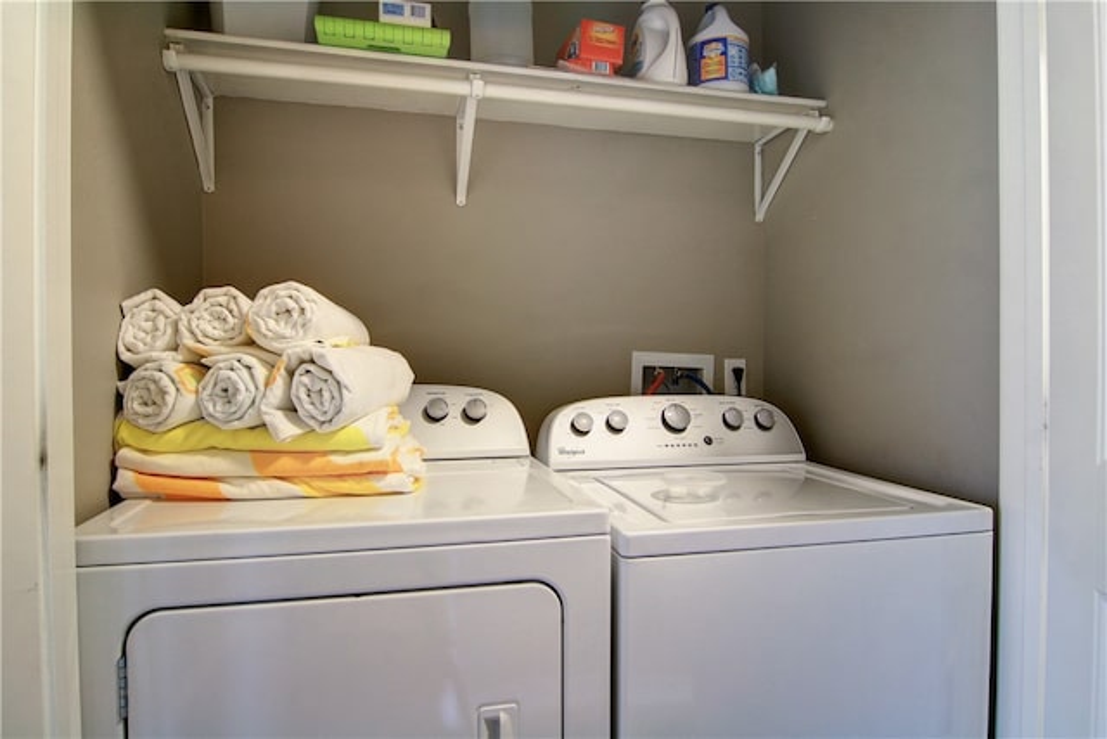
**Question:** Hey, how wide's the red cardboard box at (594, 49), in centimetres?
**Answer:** Approximately 12.1cm

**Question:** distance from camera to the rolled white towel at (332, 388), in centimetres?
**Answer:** Approximately 103.6cm

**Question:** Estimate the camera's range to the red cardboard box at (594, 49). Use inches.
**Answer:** Approximately 59.9in

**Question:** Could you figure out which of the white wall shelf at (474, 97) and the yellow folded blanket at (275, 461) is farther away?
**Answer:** The white wall shelf

